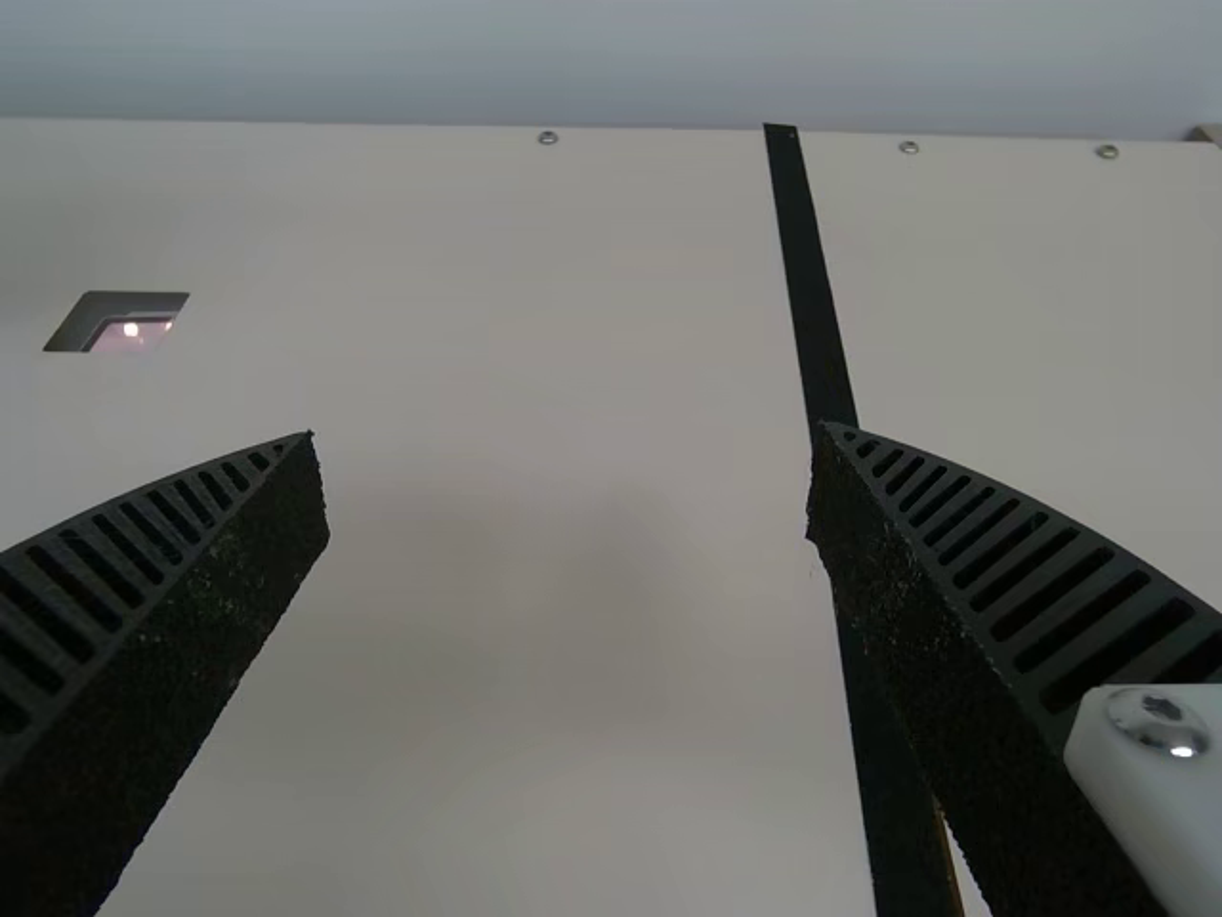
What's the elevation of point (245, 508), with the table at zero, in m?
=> 0.199 metres
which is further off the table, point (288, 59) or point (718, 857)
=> point (288, 59)
